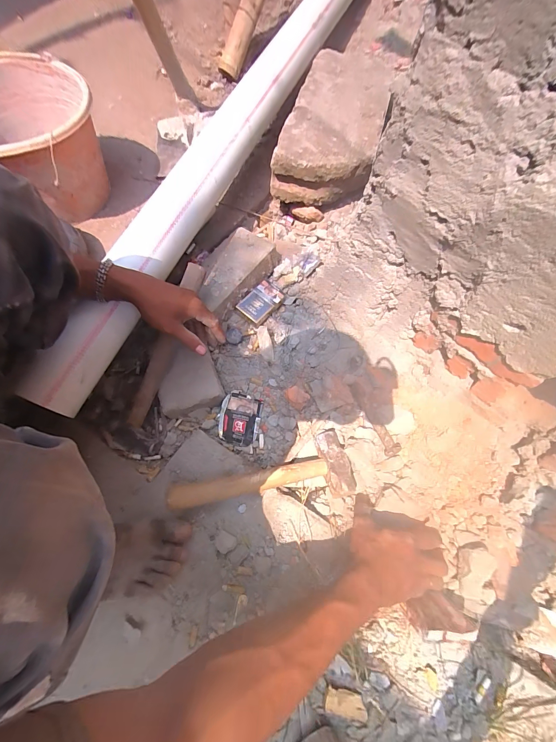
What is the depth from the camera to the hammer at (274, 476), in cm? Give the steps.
Opposite edges: (166, 494), (354, 477)
True size parallel to the image plane ≈ 29.1 cm
Size in pixels = √((354 - 166)² + (494 - 477)²) = 189 px
Focal length ≈ 320 px
Distance = focal length × true size / size in pixels = 320 × 29.1 / 189 = 49.3 cm
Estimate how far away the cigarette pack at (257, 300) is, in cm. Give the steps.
Opposite edges: (245, 317), (275, 288)
True size parallel to the image plane ≈ 8.8 cm
Size in pixels = √((275 - 245)² + (317 - 288)²) = 42 px
Distance = focal length × true size / size in pixels = 320 × 8.8 / 42 = 67.0 cm
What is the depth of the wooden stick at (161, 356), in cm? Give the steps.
Opposite edges: (197, 264), (135, 429)
True size parallel to the image plane ≈ 30.6 cm
Size in pixels = √((197 - 135)² + (429 - 264)²) = 176 px
Distance = focal length × true size / size in pixels = 320 × 30.6 / 176 = 55.6 cm
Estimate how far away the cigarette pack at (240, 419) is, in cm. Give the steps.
Opposite edges: (240, 391), (240, 448)
True size parallel to the image plane ≈ 10.3 cm
Size in pixels = 448 - 391 = 57 px
Distance = focal length × true size / size in pixels = 320 × 10.3 / 57 = 57.8 cm
